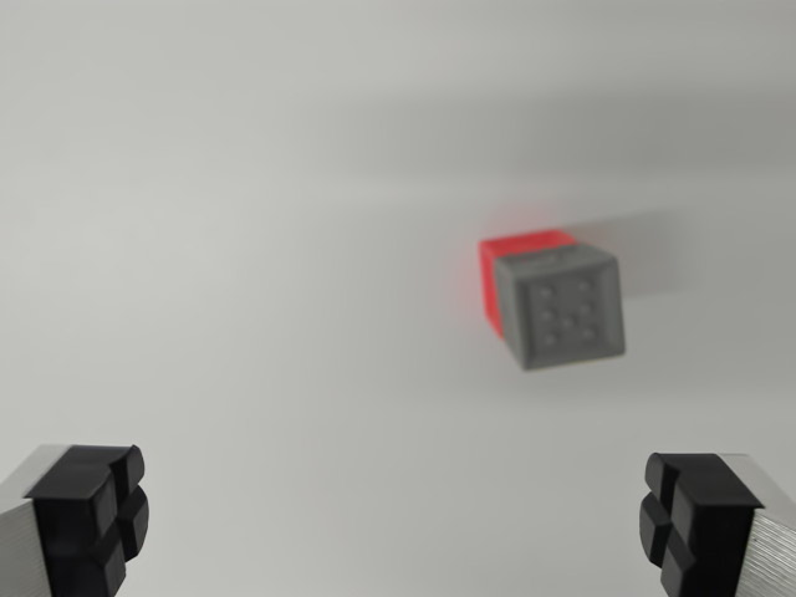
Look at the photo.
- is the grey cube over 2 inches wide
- Yes.
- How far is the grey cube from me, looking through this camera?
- Around 13.0 inches.
